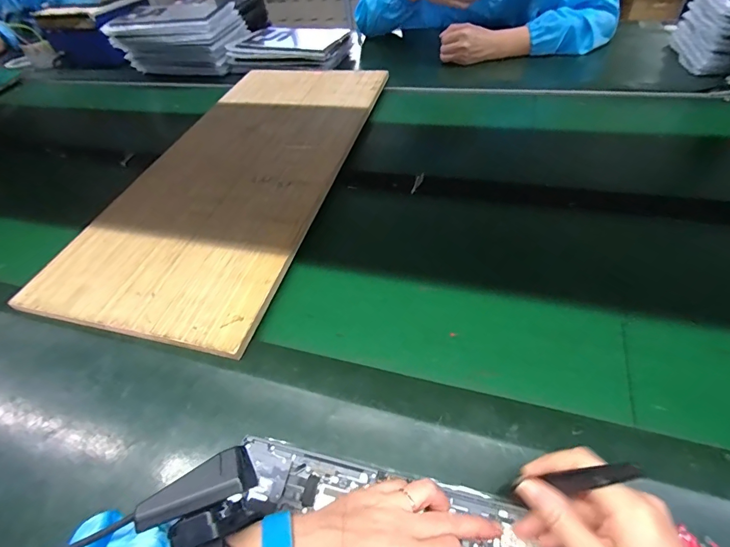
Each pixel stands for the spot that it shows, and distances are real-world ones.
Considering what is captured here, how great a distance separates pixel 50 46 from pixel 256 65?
0.69 meters

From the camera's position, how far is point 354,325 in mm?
461

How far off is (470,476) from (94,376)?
16.30 inches

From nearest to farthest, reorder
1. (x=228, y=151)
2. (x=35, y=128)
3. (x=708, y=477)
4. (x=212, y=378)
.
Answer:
1. (x=708, y=477)
2. (x=212, y=378)
3. (x=228, y=151)
4. (x=35, y=128)

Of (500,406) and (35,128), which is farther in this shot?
(35,128)

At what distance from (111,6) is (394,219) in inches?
42.62

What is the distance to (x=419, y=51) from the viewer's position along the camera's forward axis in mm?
986

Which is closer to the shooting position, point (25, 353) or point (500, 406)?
point (500, 406)

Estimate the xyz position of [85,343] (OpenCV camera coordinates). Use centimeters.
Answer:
(-34.1, 8.6, 46.6)

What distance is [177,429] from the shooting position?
1.277 ft

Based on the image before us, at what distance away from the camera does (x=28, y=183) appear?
0.88 meters

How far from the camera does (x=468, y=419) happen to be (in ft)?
1.19

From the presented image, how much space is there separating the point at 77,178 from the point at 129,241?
1.754 feet

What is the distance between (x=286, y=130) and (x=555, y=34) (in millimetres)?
600

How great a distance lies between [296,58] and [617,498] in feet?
3.15

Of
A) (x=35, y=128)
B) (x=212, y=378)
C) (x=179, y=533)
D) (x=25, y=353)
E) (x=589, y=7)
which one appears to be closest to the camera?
(x=179, y=533)

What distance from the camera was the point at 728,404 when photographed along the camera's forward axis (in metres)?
0.35

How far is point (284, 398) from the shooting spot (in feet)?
1.28

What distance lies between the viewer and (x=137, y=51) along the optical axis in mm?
951

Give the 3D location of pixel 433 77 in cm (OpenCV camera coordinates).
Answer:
(15.6, -44.9, 89.3)

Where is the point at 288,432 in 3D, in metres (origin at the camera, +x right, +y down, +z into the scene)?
(-0.074, 0.154, 0.373)

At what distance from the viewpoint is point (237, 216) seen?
1.845 feet
